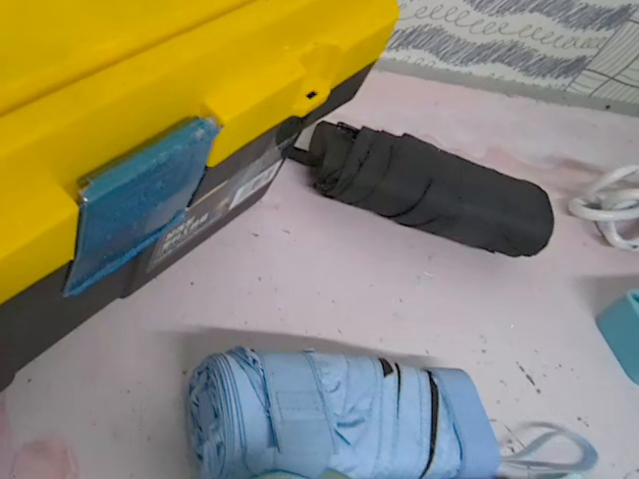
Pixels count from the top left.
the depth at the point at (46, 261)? 20.0 centimetres
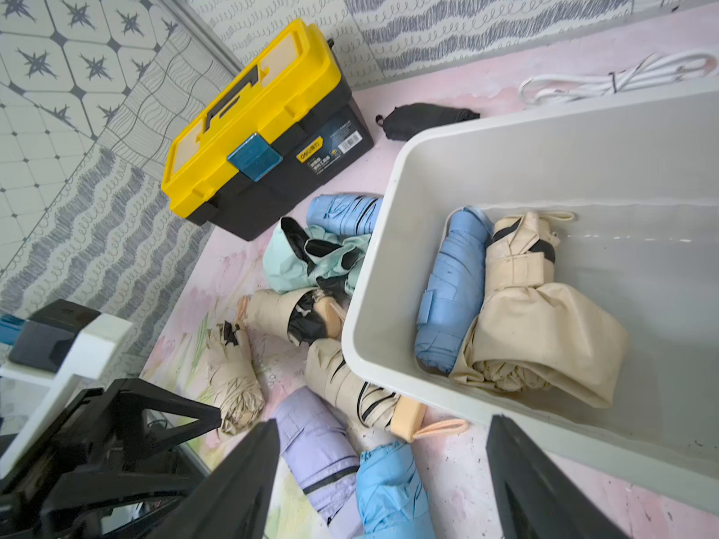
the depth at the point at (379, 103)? 59.1 centimetres
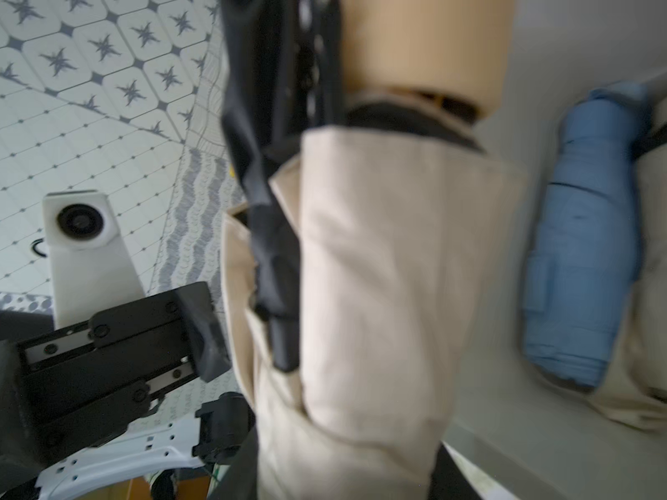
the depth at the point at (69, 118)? 53.3 centimetres
